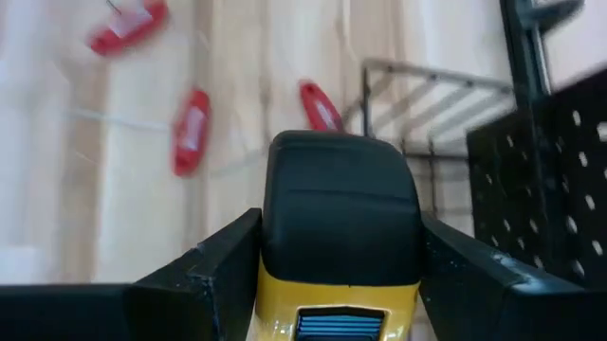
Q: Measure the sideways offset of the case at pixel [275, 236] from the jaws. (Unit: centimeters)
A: 1.9 cm left
